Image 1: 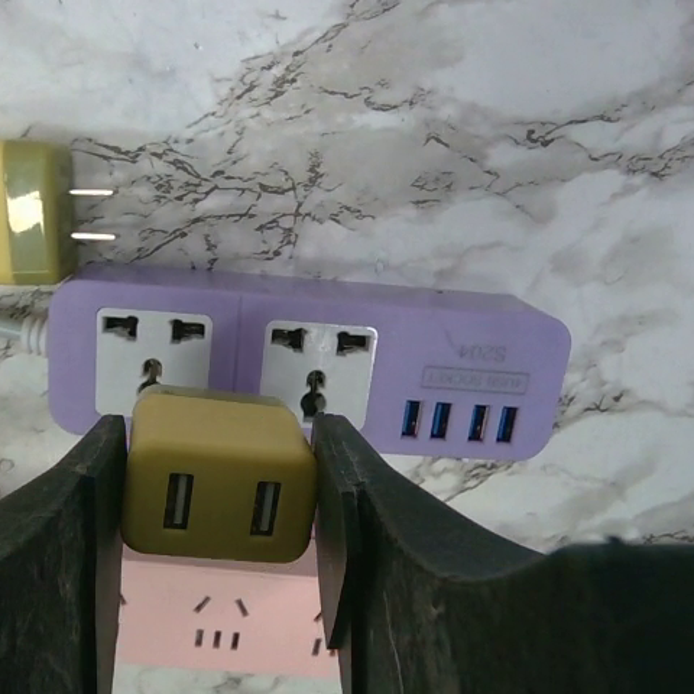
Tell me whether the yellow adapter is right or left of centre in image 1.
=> Left.
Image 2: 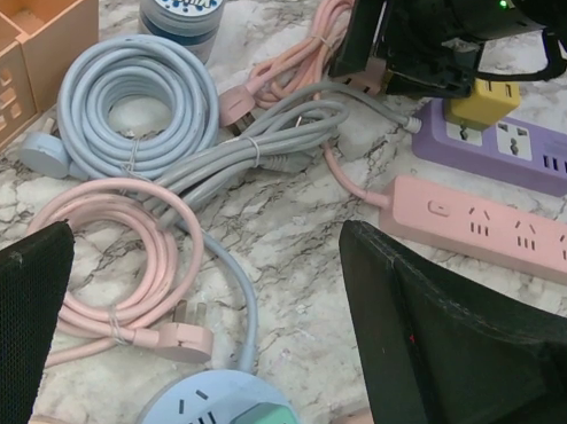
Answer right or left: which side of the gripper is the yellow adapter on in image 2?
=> Right.
